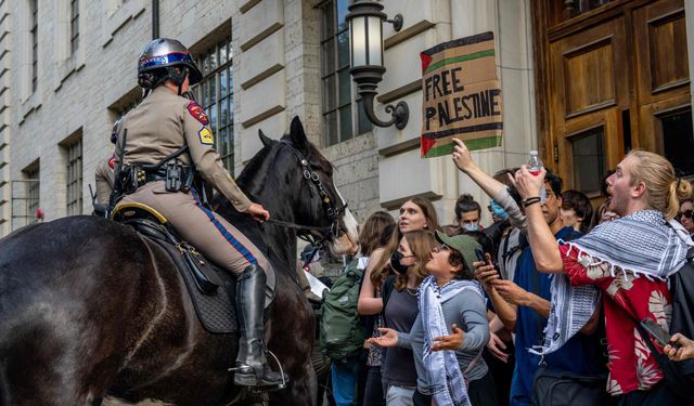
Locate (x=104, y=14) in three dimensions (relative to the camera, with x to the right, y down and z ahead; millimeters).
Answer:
(-5285, -4115, 21172)

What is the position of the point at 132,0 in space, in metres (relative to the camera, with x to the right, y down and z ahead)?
(-4.32, -4.09, 19.56)

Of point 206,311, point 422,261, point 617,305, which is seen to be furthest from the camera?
point 422,261

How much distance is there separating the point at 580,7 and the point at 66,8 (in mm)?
17700

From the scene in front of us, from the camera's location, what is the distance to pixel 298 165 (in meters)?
7.15

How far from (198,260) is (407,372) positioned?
1.80 m

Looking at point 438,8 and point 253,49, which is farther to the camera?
point 253,49

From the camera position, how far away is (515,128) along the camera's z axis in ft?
31.4

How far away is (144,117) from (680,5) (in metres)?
4.77

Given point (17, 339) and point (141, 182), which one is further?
point (141, 182)

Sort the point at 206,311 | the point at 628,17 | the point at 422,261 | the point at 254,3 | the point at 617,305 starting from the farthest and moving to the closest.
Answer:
1. the point at 254,3
2. the point at 628,17
3. the point at 422,261
4. the point at 206,311
5. the point at 617,305

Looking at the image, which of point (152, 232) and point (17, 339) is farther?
point (152, 232)

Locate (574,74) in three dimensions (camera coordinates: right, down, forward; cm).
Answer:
(218, -124, 931)

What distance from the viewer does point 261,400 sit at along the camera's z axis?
6242 millimetres

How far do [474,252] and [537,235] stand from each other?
1.83 m

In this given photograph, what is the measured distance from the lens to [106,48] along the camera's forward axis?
21.0 m

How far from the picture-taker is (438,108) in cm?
672

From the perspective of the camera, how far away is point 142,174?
5.75 m

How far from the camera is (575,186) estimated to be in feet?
30.0

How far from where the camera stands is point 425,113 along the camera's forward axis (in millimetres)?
6934

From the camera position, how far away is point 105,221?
16.4ft

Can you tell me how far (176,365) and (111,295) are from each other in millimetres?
695

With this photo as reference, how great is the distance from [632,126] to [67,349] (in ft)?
18.8
